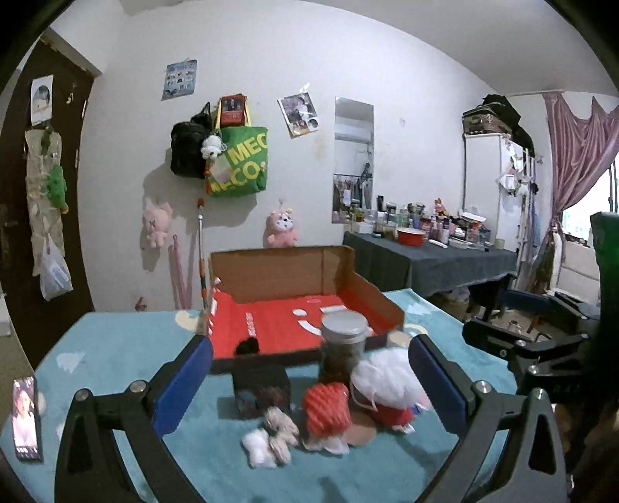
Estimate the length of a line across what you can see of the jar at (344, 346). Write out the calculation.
Real size ≈ 5.2 cm
Edge pixels: (321, 345), (364, 348)
Size in pixels = √((364 − 321)² + (348 − 345)²) = 43 px
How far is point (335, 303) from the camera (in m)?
0.602
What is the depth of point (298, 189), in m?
1.381
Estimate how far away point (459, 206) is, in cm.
180.4
